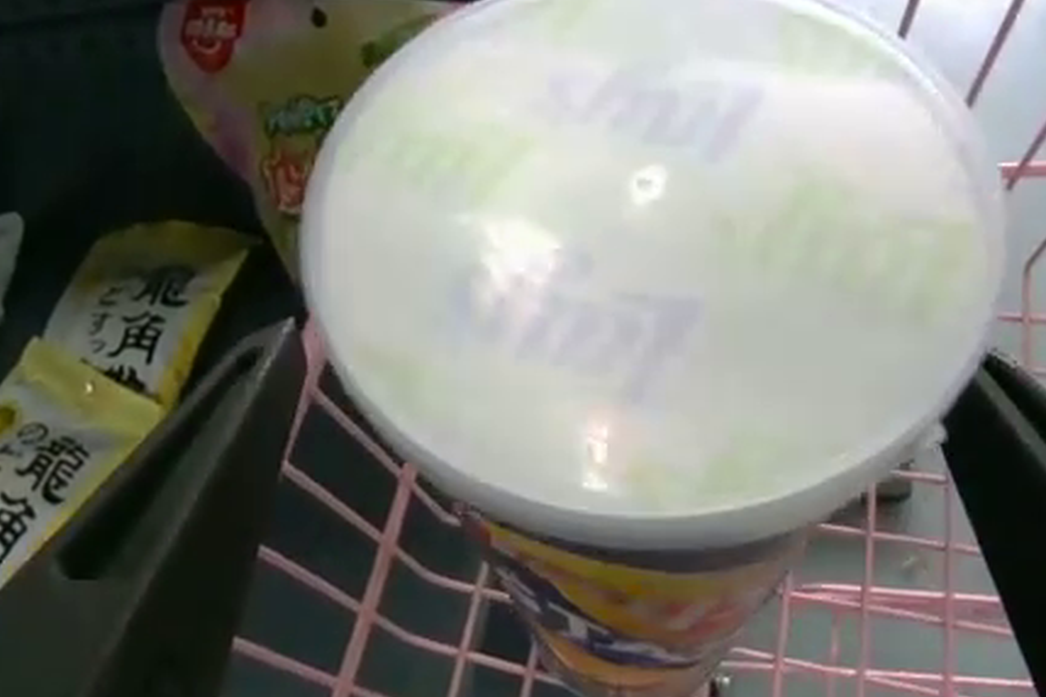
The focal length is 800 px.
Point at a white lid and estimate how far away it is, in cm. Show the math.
Pixel: (654, 230)
Edges: (303, 258), (1000, 258)
Size in the image = 1000 - 303 = 697 px
Real size ≈ 6.6 cm
Distance from the camera = focal length × real size / size in the image = 800 × 6.6 / 697 = 7.6 cm
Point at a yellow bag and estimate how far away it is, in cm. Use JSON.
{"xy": [64, 422], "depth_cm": 46.8}
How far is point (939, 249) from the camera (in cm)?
7.3
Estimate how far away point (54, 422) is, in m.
0.470
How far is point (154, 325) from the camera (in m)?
0.484
